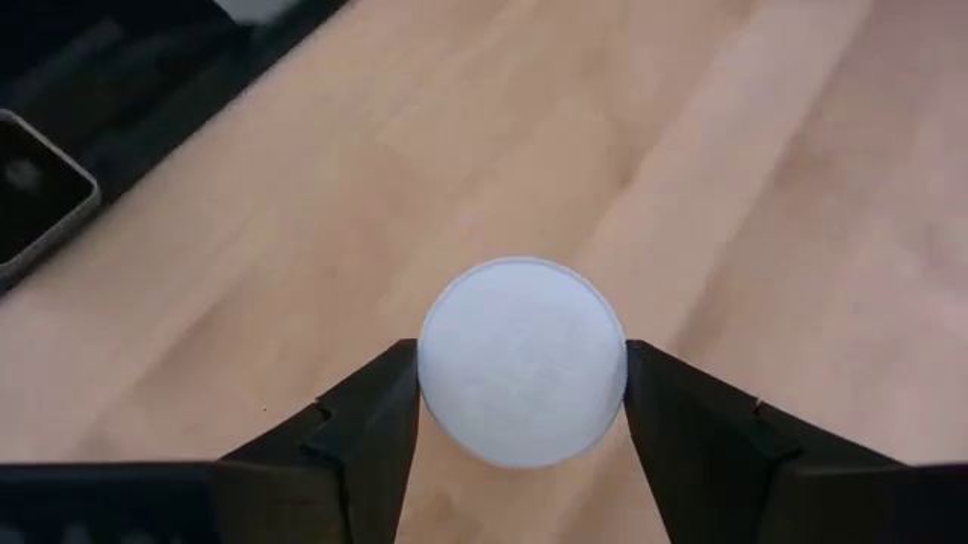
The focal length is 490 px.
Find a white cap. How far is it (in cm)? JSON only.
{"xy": [522, 364], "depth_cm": 10.1}
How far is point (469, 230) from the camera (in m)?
0.19
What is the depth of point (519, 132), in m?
0.20
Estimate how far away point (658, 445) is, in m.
0.09
